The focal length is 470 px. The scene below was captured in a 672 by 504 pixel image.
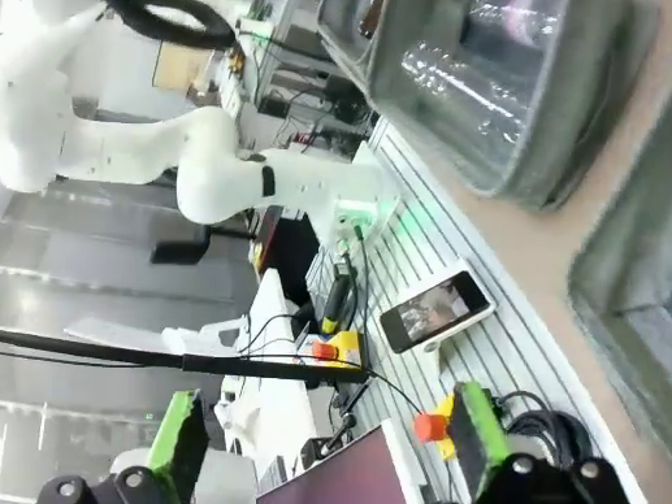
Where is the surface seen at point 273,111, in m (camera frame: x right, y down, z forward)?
(-0.305, -0.700, 2.236)

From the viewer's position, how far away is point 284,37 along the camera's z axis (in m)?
2.007

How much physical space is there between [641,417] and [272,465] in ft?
2.939

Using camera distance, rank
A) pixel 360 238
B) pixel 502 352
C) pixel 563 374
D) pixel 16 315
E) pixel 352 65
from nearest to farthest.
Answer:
1. pixel 563 374
2. pixel 502 352
3. pixel 352 65
4. pixel 360 238
5. pixel 16 315

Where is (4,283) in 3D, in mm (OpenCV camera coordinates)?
(-2541, 233, 2959)

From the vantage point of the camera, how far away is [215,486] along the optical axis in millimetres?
967

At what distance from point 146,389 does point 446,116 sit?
2.991 metres

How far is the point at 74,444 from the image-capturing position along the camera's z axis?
240.5 cm

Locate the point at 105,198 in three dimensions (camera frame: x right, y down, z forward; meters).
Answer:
(-2.176, -0.522, 4.054)

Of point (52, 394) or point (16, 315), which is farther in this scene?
point (16, 315)

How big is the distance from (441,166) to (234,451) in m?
1.039

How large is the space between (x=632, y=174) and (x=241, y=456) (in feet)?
3.573

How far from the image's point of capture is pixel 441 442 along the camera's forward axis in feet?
1.888

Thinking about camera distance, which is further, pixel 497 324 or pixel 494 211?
pixel 497 324

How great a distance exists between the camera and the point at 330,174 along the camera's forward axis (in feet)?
2.952

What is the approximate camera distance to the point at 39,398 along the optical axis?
247.3 centimetres

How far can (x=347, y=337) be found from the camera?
895 mm

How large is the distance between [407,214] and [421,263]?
0.348 ft

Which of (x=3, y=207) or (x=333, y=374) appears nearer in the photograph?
(x=333, y=374)

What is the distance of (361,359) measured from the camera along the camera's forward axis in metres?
0.894

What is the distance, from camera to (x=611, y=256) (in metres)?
0.271

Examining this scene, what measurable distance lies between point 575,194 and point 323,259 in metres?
0.755

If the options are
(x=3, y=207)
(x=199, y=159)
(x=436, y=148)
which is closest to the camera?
(x=436, y=148)
